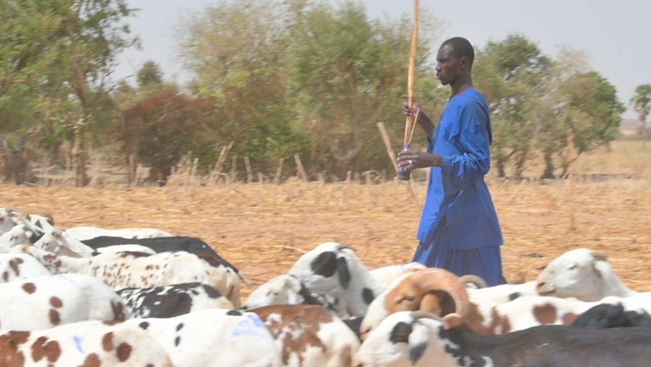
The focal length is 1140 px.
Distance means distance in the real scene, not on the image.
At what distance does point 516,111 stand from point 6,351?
31539 millimetres

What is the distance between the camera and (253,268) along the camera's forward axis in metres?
12.7

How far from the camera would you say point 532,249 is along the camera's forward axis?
1409 cm

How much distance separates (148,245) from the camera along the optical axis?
32.2ft

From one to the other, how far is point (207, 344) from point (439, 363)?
3.97 ft

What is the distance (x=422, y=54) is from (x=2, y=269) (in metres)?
25.5

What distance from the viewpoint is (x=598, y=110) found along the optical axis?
122ft

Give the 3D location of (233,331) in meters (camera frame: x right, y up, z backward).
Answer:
(-0.48, -0.77, -5.91)

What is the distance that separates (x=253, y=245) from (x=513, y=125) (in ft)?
72.9

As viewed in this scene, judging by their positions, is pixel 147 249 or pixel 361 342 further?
pixel 147 249

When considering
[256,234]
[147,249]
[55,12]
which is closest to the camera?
[147,249]

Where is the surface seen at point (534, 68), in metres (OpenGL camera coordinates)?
(7.09, 3.90, -38.69)

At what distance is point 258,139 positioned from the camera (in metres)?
33.4

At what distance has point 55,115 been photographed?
28.2m

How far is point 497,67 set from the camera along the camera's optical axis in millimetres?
38337

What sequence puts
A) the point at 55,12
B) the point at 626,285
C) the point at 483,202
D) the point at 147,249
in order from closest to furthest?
the point at 483,202 < the point at 147,249 < the point at 626,285 < the point at 55,12

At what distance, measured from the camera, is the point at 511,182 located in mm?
25532

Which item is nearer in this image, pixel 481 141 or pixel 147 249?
pixel 481 141

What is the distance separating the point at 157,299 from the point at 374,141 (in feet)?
85.1

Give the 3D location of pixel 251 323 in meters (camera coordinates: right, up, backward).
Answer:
(-0.39, -0.73, -5.94)

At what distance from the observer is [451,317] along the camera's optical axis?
572 centimetres

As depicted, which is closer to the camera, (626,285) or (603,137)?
(626,285)

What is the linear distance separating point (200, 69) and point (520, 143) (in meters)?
11.4
